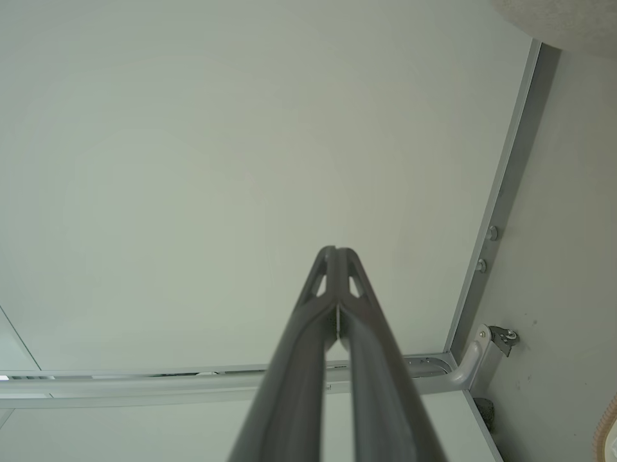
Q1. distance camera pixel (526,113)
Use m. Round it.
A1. approx. 0.64 metres

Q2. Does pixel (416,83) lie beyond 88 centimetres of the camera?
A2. no

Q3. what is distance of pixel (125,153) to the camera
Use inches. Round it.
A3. approx. 24 inches

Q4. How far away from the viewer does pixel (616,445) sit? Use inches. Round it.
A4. approx. 13 inches

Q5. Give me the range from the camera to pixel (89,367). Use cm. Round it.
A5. approx. 88 centimetres

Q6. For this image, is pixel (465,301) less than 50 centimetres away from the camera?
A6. no

